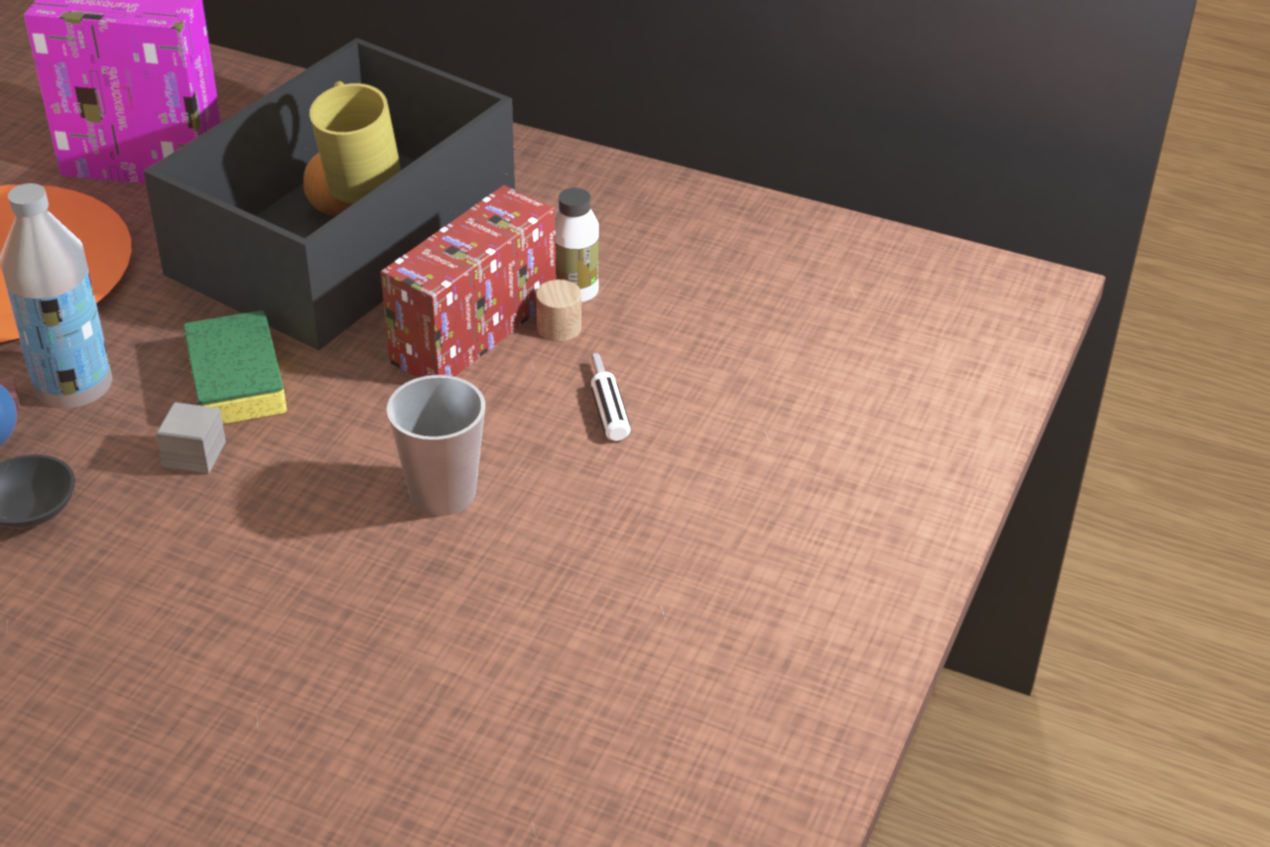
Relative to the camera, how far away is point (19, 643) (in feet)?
4.741

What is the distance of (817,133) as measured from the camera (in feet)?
6.644

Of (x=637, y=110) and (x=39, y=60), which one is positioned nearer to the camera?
(x=39, y=60)

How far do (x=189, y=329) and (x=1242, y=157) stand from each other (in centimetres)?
231.0

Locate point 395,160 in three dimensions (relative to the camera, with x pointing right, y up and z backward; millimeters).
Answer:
(-230, 253, -1783)

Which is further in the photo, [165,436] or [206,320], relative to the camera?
[206,320]

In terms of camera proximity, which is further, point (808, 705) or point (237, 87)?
point (237, 87)

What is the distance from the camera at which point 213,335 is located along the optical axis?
168.2 centimetres

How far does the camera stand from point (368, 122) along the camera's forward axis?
1.799 metres

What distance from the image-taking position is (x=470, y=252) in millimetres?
1658

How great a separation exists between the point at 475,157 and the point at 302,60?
0.556 metres

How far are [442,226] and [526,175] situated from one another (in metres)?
0.163

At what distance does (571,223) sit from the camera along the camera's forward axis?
67.91 inches

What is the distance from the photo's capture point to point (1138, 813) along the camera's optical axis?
2.286 meters

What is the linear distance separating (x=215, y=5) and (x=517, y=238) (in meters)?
0.799

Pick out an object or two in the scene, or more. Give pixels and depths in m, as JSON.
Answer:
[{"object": "bowl", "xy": [34, 489], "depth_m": 1.569}]

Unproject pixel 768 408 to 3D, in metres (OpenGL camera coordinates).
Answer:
(0.120, 0.014, -1.666)

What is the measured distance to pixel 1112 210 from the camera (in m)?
1.931
